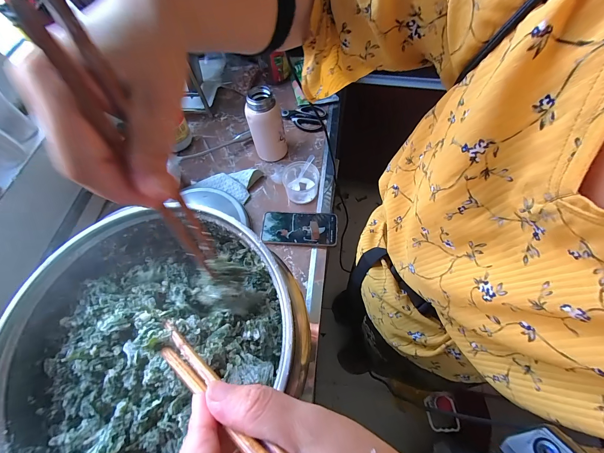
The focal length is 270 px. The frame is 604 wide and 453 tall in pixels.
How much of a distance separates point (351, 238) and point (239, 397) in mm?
1398

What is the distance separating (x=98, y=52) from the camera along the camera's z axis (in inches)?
4.62

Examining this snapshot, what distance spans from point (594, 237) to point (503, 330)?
107 mm

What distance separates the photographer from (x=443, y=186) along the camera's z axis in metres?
0.219

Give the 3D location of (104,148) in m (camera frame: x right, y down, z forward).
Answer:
(-0.096, -0.038, 0.130)

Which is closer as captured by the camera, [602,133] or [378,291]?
[602,133]

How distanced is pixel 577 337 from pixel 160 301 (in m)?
0.346

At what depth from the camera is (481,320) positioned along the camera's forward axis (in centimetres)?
23.5

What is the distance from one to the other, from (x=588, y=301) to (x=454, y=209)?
0.319 ft

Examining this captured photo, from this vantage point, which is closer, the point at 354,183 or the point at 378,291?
the point at 378,291

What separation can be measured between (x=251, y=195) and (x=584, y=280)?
567 millimetres

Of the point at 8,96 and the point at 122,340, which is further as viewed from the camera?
the point at 8,96

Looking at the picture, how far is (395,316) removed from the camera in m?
0.390

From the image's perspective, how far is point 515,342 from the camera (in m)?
0.213

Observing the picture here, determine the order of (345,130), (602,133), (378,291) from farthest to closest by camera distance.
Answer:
(345,130) > (378,291) > (602,133)

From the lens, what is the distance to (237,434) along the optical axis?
12.4 cm

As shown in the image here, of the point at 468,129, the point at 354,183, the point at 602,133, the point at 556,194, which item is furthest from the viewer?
the point at 354,183

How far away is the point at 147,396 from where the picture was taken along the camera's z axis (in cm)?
22.8

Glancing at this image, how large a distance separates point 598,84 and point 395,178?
0.635 ft

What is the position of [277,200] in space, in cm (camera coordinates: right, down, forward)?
(-5.9, -6.3, 63.8)

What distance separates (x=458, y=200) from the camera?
0.215 m

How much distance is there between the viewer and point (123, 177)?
0.138 m

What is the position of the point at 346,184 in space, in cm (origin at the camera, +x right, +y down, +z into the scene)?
(25.7, -24.0, 152.8)
